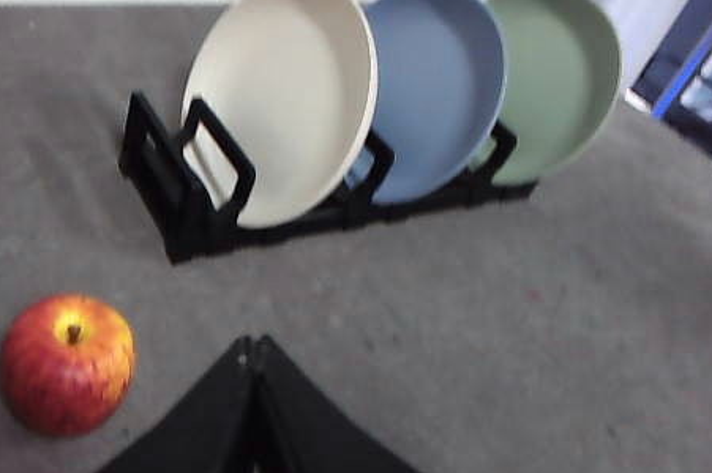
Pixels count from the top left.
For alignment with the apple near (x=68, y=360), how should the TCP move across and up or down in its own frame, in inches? Left 3.9in, down 5.3in
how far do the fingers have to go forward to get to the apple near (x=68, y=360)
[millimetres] 223mm
